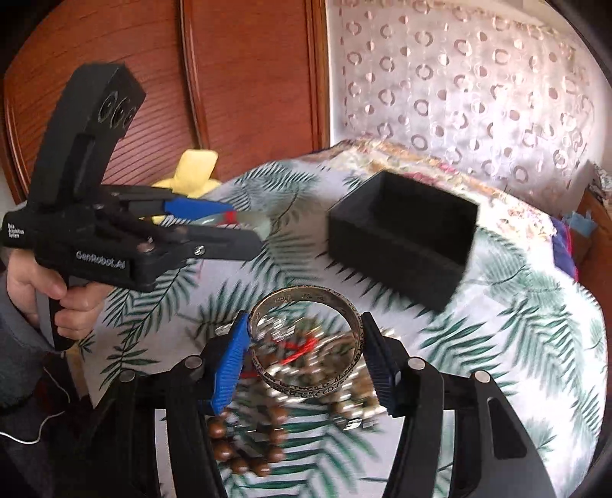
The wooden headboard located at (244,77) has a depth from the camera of 29.4 in.
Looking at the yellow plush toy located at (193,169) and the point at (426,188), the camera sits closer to the point at (426,188).
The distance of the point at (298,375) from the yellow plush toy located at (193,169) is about 23.5 in.
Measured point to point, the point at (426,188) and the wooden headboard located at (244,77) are 36.7 in apart.
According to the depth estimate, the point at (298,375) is 6.0 in from the camera.
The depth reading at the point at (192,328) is 7.4 in.
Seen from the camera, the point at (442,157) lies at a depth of 63.8 in.
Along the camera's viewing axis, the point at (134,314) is 7.8 in out.
